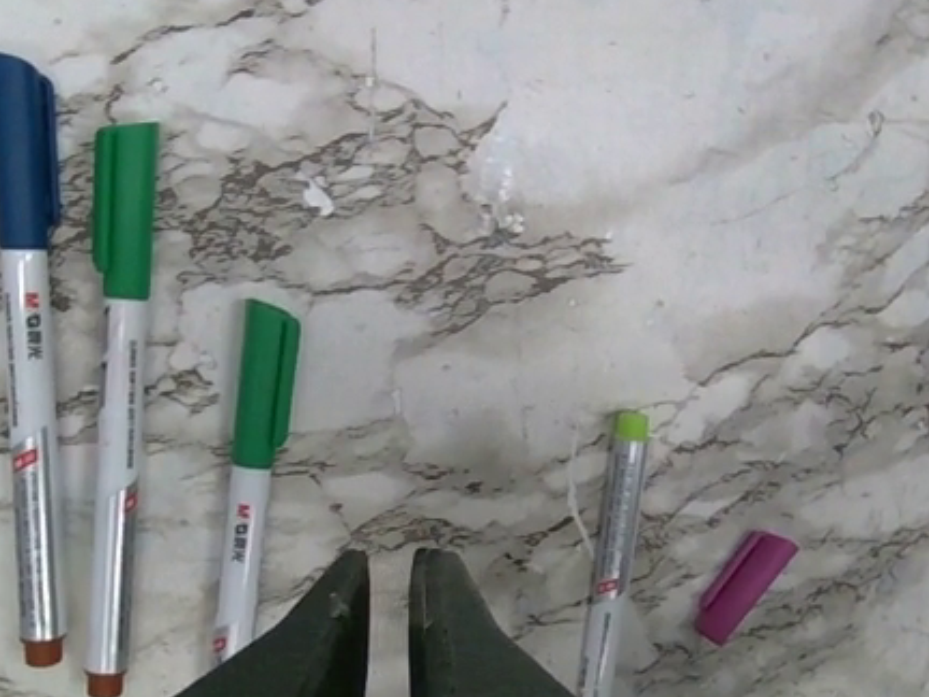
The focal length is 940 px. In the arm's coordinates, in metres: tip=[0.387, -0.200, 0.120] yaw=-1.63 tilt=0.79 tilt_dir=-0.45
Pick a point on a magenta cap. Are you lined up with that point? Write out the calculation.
Magenta cap: at (755, 564)
Where the gripper would land if lowered straight down: (270, 471)
Gap right in the image ≈ 0.156 m
Gap up in the image ≈ -0.041 m
Image right, in the arm's axes = (cos(yaw), sin(yaw)) = (cos(-1.63), sin(-1.63)) = (-0.059, -0.998)
Image up, in the arm's axes = (-sin(yaw), cos(yaw)) = (0.998, -0.059)
Move = gap right · image right + gap up · image up = 0.156 · (-0.059, -0.998) + (-0.041) · (0.998, -0.059) = (-0.050, -0.153) m
Target = tip + move = (0.387, -0.200) + (-0.050, -0.153) = (0.337, -0.353) m
Distance to move = √((-0.050)² + (-0.153)²) = 0.161 m
Lined up (within 0.02 m)? 0.161 ≥ 0.02, so no
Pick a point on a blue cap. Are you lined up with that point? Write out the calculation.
Blue cap: at (22, 95)
Where the gripper would land if lowered straight down: (270, 471)
Gap right in the image ≈ -0.052 m
Gap up in the image ≈ 0.087 m
Image right, in the arm's axes = (cos(yaw), sin(yaw)) = (cos(-1.63), sin(-1.63)) = (-0.059, -0.998)
Image up, in the arm's axes = (-sin(yaw), cos(yaw)) = (0.998, -0.059)
Move = gap right · image right + gap up · image up = -0.052 · (-0.059, -0.998) + 0.087 · (0.998, -0.059) = (0.090, 0.047) m
Target = tip + move = (0.387, -0.200) + (0.090, 0.047) = (0.477, -0.153) m
Distance to move = √(0.090² + 0.047²) = 0.102 m
Lined up (within 0.02 m)? 0.102 ≥ 0.02, so no
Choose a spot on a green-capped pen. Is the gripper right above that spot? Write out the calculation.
Green-capped pen: at (123, 140)
Where the gripper would land if lowered straight down: (270, 471)
Gap right in the image ≈ -0.032 m
Gap up in the image ≈ 0.078 m
Image right, in the arm's axes = (cos(yaw), sin(yaw)) = (cos(-1.63), sin(-1.63)) = (-0.059, -0.998)
Image up, in the arm's axes = (-sin(yaw), cos(yaw)) = (0.998, -0.059)
Move = gap right · image right + gap up · image up = -0.032 · (-0.059, -0.998) + 0.078 · (0.998, -0.059) = (0.080, 0.027) m
Target = tip + move = (0.387, -0.200) + (0.080, 0.027) = (0.467, -0.173) m
Distance to move = √(0.080² + 0.027²) = 0.084 m
Lined up (within 0.02 m)? 0.084 ≥ 0.02, so no
